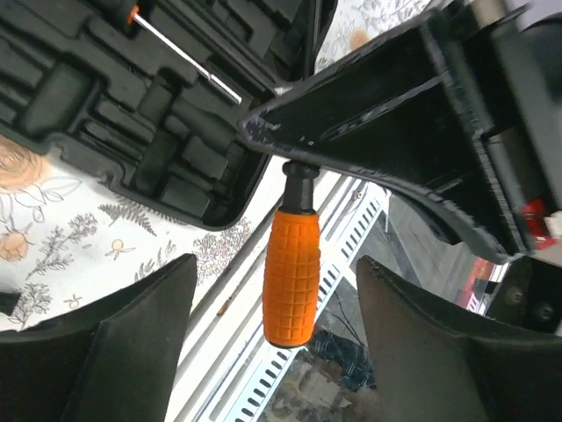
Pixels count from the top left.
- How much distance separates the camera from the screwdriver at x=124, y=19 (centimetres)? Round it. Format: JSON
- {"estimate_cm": 24}
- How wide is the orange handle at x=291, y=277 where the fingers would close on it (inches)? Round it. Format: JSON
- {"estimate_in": 1}
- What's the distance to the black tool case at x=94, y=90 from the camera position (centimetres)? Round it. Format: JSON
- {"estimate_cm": 23}
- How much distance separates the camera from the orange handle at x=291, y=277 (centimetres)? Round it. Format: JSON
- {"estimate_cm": 15}
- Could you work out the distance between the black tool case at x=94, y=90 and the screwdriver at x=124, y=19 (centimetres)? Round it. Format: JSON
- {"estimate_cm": 5}
